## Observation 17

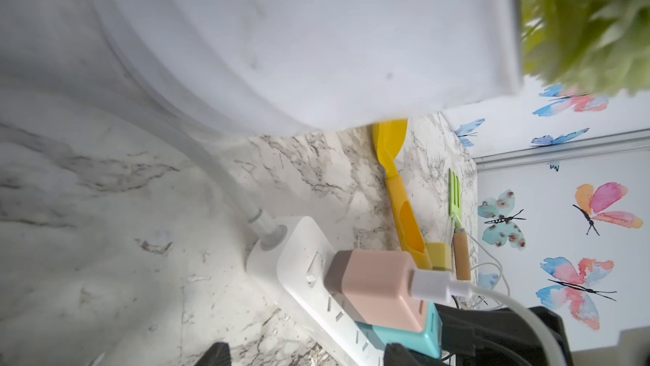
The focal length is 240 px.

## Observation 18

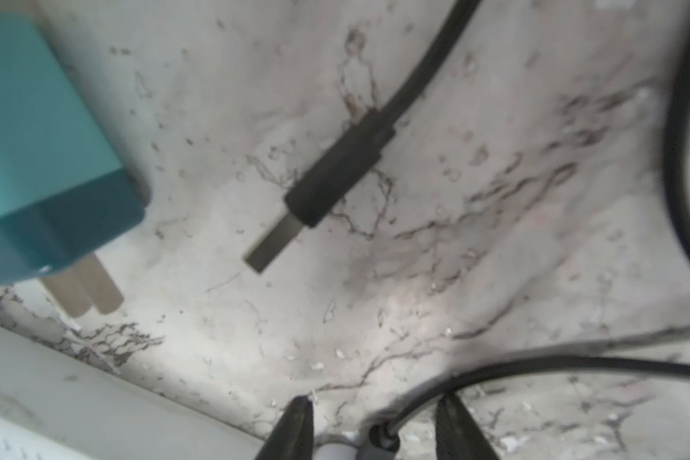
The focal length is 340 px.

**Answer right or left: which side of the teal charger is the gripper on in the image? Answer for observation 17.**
left

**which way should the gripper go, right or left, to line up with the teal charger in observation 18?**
left

